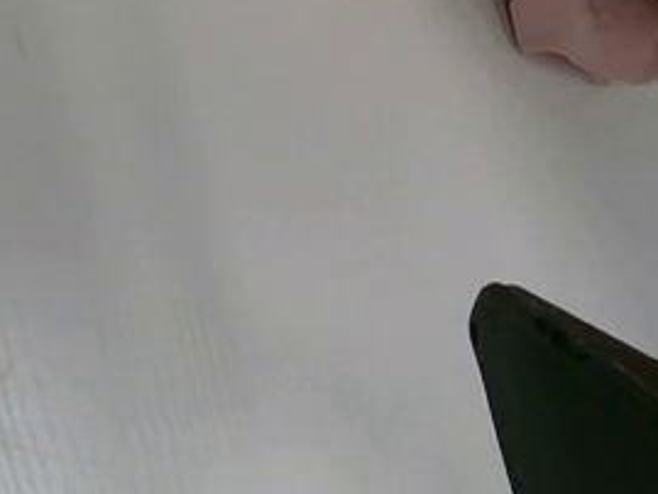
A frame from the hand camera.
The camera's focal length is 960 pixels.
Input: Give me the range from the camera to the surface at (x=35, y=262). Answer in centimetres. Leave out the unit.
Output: 33.3
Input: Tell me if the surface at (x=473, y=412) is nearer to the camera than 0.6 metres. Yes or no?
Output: yes
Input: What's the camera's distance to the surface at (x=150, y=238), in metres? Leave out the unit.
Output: 0.359
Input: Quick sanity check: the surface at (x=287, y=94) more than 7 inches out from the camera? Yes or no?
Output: yes
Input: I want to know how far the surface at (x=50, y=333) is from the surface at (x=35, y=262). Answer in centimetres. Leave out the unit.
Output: 2.6
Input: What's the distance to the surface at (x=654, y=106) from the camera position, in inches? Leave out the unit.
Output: 21.0
